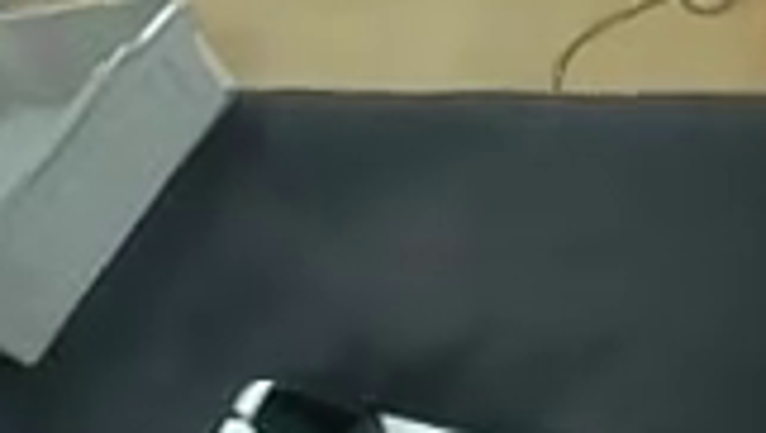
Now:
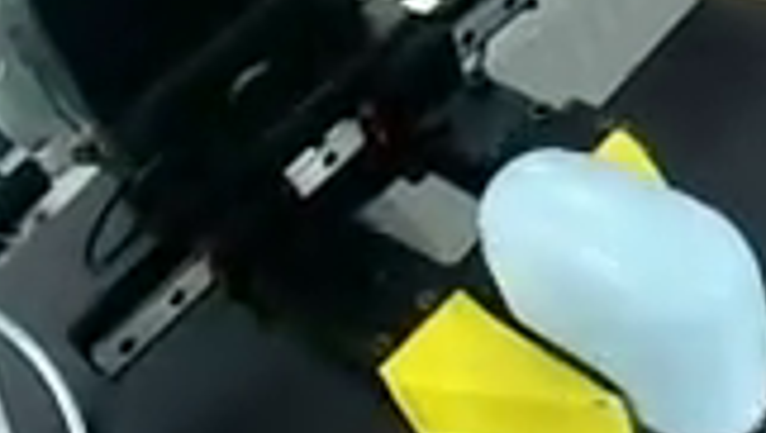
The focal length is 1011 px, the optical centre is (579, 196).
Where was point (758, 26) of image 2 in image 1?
[265, 116]
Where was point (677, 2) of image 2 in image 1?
[202, 116]
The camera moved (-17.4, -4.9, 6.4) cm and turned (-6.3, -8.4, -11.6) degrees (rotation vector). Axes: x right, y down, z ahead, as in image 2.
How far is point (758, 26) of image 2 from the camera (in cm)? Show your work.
Match in image 1: (265, 116)
Lens distortion: too large to triangulate
Estimated depth ≈ 51.8 cm
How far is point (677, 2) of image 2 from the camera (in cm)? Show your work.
Match in image 1: (202, 116)
Lens distortion: too large to triangulate
Estimated depth ≈ 53.6 cm
